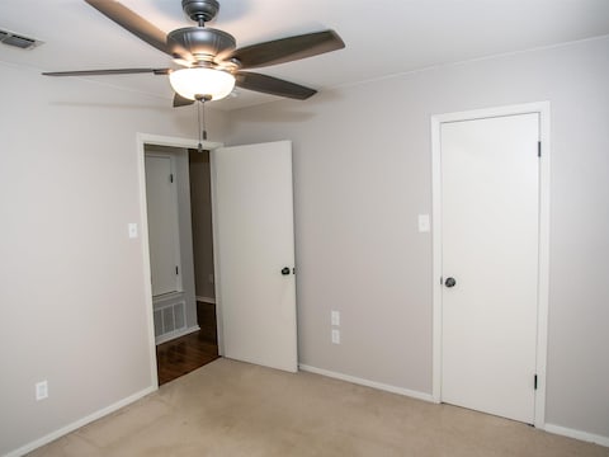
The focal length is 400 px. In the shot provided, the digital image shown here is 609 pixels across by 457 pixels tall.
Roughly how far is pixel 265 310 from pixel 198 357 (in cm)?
92

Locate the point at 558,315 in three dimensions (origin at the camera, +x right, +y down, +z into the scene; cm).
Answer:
(155, 53, 244)

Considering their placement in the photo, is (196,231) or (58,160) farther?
(196,231)

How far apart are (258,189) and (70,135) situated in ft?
4.84

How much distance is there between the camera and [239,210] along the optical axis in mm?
3660

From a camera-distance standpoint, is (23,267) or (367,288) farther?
(367,288)

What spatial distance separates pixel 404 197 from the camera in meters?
2.91

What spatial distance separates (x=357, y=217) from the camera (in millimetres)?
3145

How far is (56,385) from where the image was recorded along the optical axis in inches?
103

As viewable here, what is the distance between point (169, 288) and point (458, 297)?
3213 millimetres

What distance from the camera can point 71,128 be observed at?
2666 millimetres

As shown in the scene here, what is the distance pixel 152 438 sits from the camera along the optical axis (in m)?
2.57

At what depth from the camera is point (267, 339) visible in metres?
3.60

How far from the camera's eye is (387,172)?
2975 mm

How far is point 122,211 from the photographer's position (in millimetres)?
2989

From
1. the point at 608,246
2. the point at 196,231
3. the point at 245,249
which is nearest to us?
the point at 608,246

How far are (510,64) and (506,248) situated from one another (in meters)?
1.15

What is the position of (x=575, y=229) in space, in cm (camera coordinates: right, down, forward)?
(160, 0, 236)

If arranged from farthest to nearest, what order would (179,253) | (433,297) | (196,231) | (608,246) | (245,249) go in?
(196,231), (179,253), (245,249), (433,297), (608,246)

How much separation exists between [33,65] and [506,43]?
111 inches

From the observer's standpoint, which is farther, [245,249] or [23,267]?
[245,249]

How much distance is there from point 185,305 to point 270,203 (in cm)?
194

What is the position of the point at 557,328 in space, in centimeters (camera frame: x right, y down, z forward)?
(155, 61, 246)
